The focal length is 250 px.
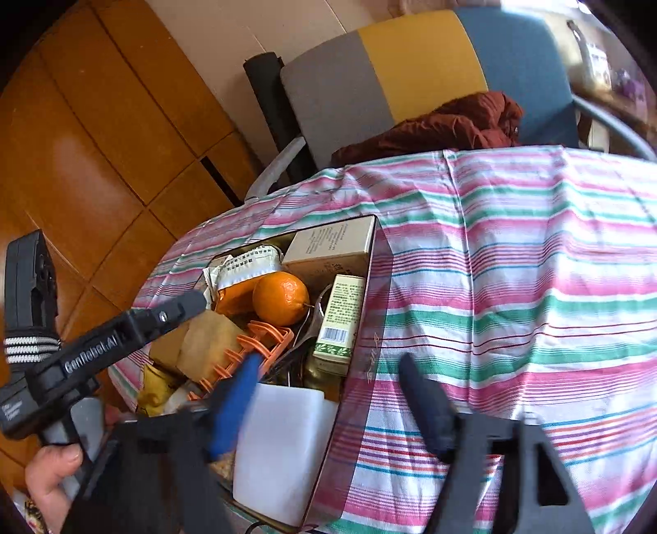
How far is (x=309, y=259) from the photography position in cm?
24.0

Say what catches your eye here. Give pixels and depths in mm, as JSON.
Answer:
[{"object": "white block", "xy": [283, 444], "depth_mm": 133}, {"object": "dark-walled container", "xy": [364, 370], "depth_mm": 165}, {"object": "cream box", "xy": [329, 247], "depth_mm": 235}, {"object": "striped tablecloth", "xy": [513, 288], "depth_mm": 175}, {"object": "green-labelled box", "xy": [341, 325], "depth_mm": 172}]

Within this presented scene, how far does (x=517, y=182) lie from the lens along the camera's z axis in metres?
0.242

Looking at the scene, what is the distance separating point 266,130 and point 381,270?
52.97 inches

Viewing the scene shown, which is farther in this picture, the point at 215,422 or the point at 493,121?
the point at 493,121

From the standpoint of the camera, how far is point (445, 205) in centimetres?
27.8

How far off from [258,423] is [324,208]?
320 mm

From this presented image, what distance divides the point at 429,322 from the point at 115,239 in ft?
3.248

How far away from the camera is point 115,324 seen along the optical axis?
0.092 metres

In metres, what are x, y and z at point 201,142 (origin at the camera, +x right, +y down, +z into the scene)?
(-0.625, -0.718, 0.977)

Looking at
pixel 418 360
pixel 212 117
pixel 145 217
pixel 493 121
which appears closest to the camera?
pixel 418 360

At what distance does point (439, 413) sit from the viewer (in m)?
0.068

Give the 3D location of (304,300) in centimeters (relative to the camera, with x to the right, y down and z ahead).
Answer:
(-2.1, 1.1, 22.5)

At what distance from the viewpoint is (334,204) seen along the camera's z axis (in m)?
0.375

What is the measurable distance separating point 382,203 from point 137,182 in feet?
3.164

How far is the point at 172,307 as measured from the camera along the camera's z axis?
0.143 metres

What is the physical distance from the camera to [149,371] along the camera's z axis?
22.6 cm

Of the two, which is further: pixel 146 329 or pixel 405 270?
pixel 405 270
